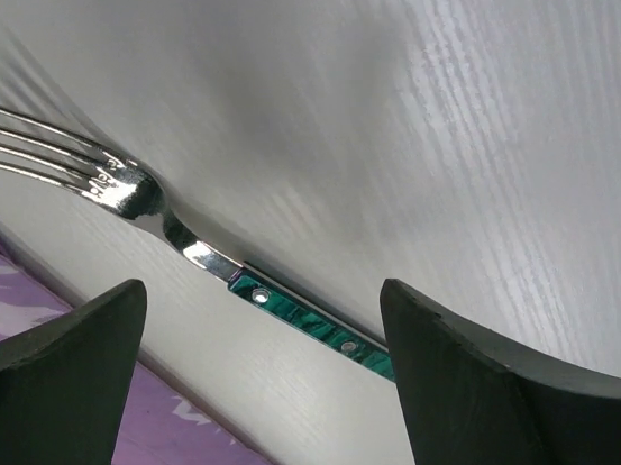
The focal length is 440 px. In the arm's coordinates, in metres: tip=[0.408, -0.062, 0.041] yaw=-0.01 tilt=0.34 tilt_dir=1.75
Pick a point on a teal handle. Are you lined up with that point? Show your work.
Teal handle: pixel (254, 288)
Spot straight below the gripper: (266, 246)
Gap right in the image ≈ -0.004 m
Gap up in the image ≈ -0.015 m
Image right, in the arm's axes = (cos(yaw), sin(yaw)) = (cos(-0.01), sin(-0.01)) = (1.000, -0.010)
Image up, in the arm's axes = (-sin(yaw), cos(yaw)) = (0.010, 1.000)
Move = gap right * image right + gap up * image up = -0.004 * (1.000, -0.010) + (-0.015) * (0.010, 1.000) = (-0.004, -0.015) m
Target = tip + move = (0.408, -0.062) + (-0.004, -0.015) = (0.404, -0.077) m
Length of the move = sqrt((-0.004)^2 + (-0.015)^2) = 0.016 m
Lined up (within 0.02 m)? 0.016 < 0.02, so yes
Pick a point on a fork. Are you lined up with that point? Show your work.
Fork: pixel (107, 178)
Spot straight below the gripper: (266, 246)
Gap right in the image ≈ -0.056 m
Gap up in the image ≈ 0.027 m
Image right, in the arm's axes = (cos(yaw), sin(yaw)) = (cos(-0.01), sin(-0.01)) = (1.000, -0.010)
Image up, in the arm's axes = (-sin(yaw), cos(yaw)) = (0.010, 1.000)
Move = gap right * image right + gap up * image up = -0.056 * (1.000, -0.010) + 0.027 * (0.010, 1.000) = (-0.056, 0.028) m
Target = tip + move = (0.408, -0.062) + (-0.056, 0.028) = (0.352, -0.034) m
Length of the move = sqrt((-0.056)^2 + 0.028^2) = 0.063 m
Lined up (within 0.02 m)? 0.063 >= 0.02, so no
